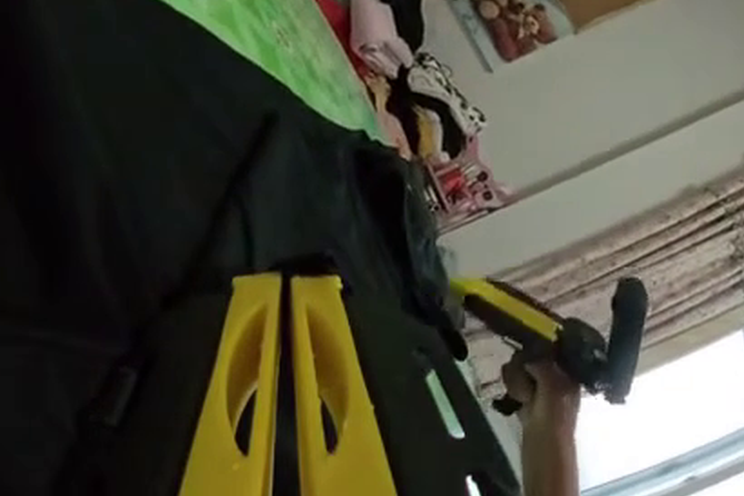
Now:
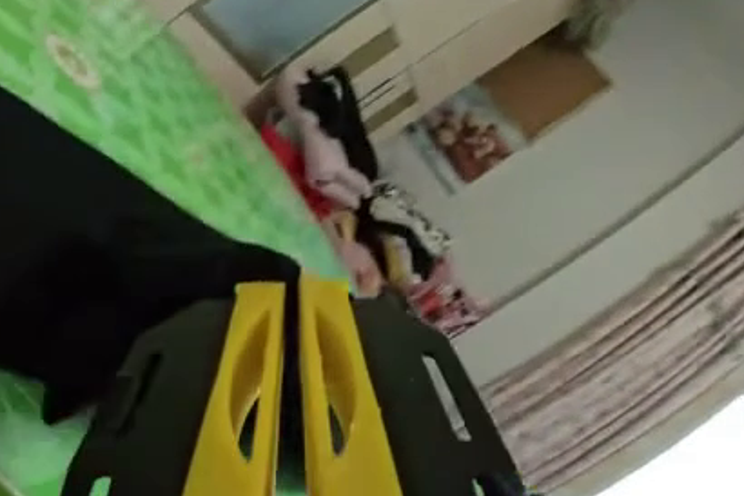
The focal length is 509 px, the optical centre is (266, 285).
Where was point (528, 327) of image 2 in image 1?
[550, 222]
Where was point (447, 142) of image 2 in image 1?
[489, 15]
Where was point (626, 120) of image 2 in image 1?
[679, 29]
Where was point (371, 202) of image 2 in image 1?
[409, 72]
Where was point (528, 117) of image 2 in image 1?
[579, 4]
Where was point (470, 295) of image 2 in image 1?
[495, 179]
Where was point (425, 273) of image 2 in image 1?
[454, 151]
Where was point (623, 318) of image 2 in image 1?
[647, 232]
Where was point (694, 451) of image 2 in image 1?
[686, 371]
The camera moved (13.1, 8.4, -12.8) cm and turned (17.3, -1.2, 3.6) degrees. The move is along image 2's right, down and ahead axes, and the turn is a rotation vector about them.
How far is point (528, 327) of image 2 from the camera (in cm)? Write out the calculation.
Same point in image 1: (550, 222)
Lens distortion: too large to triangulate
Depth ≈ 252.8 cm
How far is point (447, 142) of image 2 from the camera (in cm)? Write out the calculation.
Same point in image 1: (489, 15)
Lens distortion: too large to triangulate
Depth ≈ 294.1 cm
